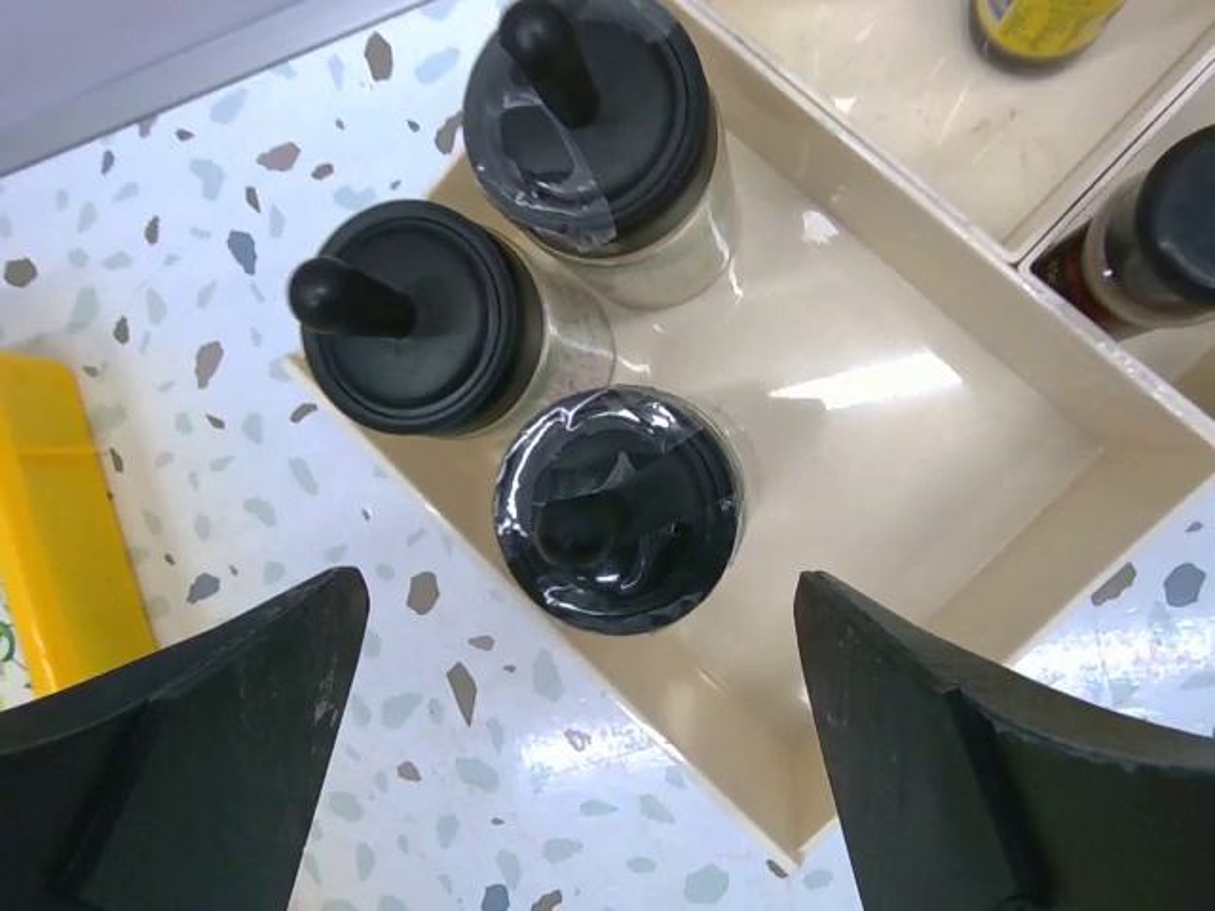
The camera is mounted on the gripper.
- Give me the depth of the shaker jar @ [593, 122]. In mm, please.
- 176 mm
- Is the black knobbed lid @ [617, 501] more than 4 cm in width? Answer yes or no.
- yes
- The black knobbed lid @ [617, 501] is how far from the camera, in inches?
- 6.5 in
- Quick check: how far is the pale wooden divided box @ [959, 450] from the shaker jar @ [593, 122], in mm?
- 177 mm
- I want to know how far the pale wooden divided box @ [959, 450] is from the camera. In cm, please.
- 26.7 cm
